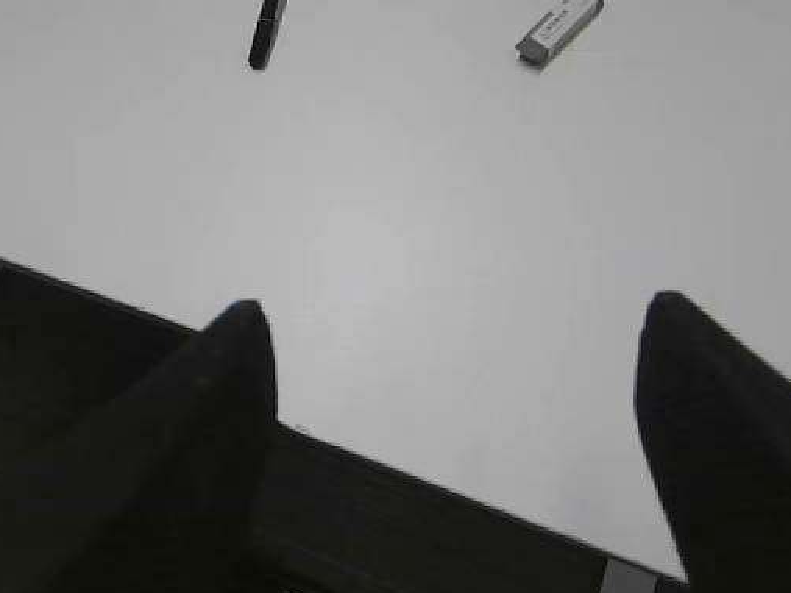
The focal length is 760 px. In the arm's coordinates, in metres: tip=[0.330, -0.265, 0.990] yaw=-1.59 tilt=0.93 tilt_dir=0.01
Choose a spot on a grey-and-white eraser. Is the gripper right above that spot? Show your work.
Grey-and-white eraser: pixel (539, 46)
Where the gripper would land: (475, 512)
Offset right in the picture ≈ 0.039 m
Offset up in the picture ≈ 0.225 m
Picture right, in the arm's axes = (cos(yaw), sin(yaw)) = (cos(-1.59), sin(-1.59)) = (-0.019, -1.000)
Picture up, in the arm's axes = (-sin(yaw), cos(yaw)) = (1.000, -0.019)
Move = offset right × picture right + offset up × picture up = 0.039 × (-0.019, -1.000) + 0.225 × (1.000, -0.019) = (0.224, -0.043) m
New position = tip + move = (0.330, -0.265) + (0.224, -0.043) = (0.554, -0.308) m
Length of the move = √(0.224² + (-0.043)²) = 0.228 m
Lined up (within 0.02 m)? 0.228 ≥ 0.02, so no
